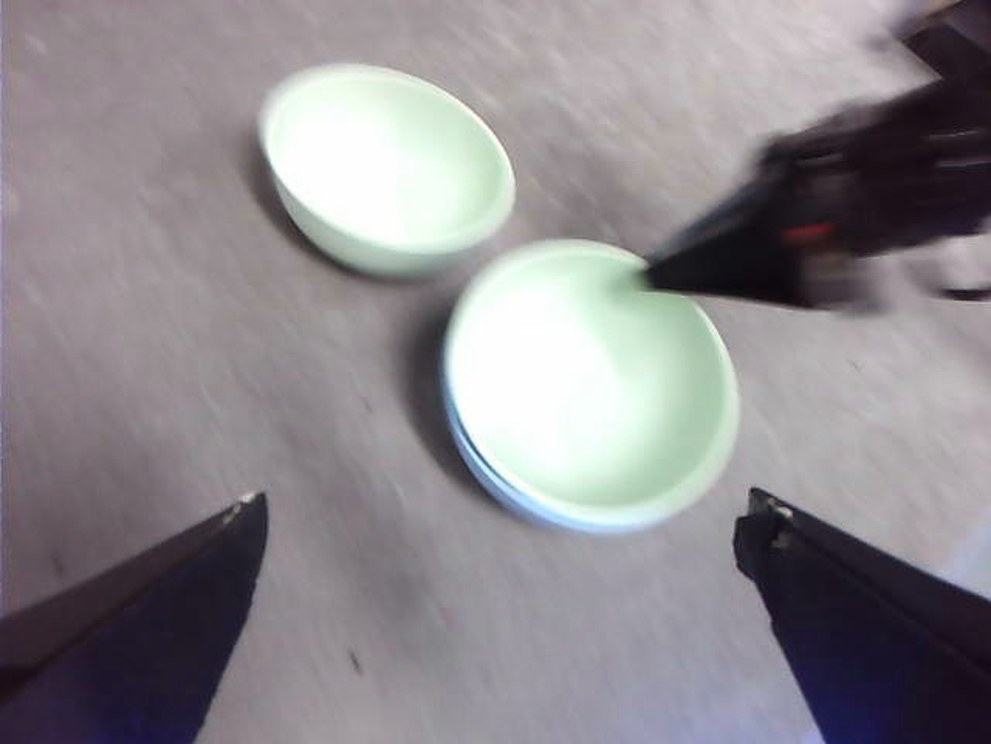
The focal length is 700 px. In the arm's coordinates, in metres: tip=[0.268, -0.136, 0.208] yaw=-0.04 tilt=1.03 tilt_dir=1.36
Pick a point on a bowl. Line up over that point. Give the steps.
Bowl: pixel (390, 174)
Spot straight below the gripper: (371, 729)
Error right in the picture ~ -0.028 m (measured parallel to the ground, though from here the point appears right of the landing spot)
Error up in the picture ~ 0.321 m
Picture right, in the arm's axes = (cos(yaw), sin(yaw)) = (cos(-0.04), sin(-0.04)) = (0.999, -0.040)
Picture up, in the arm's axes = (-sin(yaw), cos(yaw)) = (0.040, 0.999)
Move = error right * picture right + error up * picture up = -0.028 * (0.999, -0.040) + 0.321 * (0.040, 0.999) = (-0.015, 0.322) m
New position = tip + move = (0.268, -0.136) + (-0.015, 0.322) = (0.253, 0.186) m
Length of the move = sqrt((-0.015)**2 + 0.322**2) = 0.322 m
Lined up to begin with (within 0.02 m)? 0.322 >= 0.02, so no
